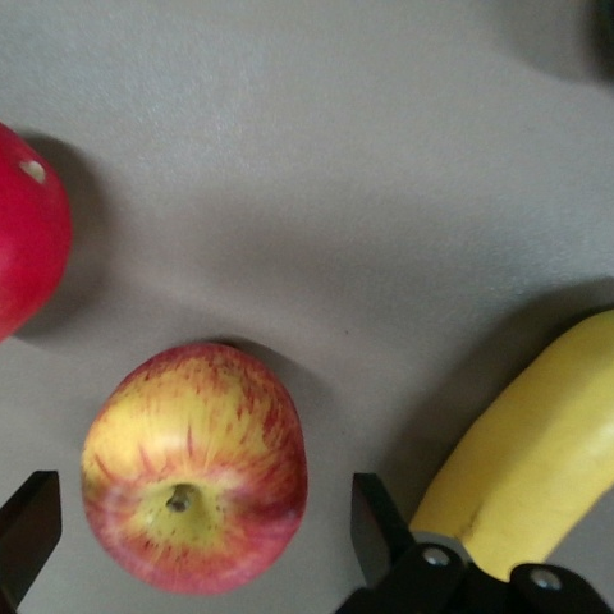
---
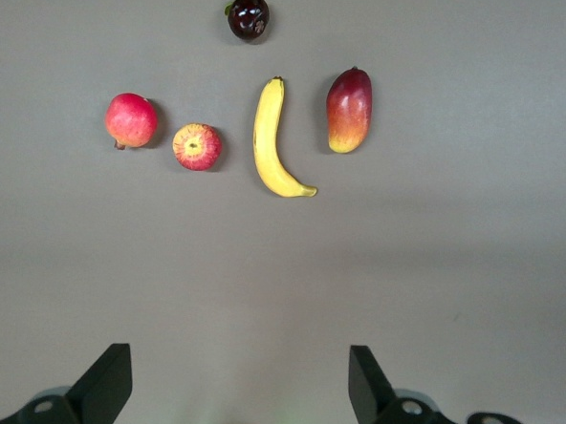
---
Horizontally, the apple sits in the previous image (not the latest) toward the left.
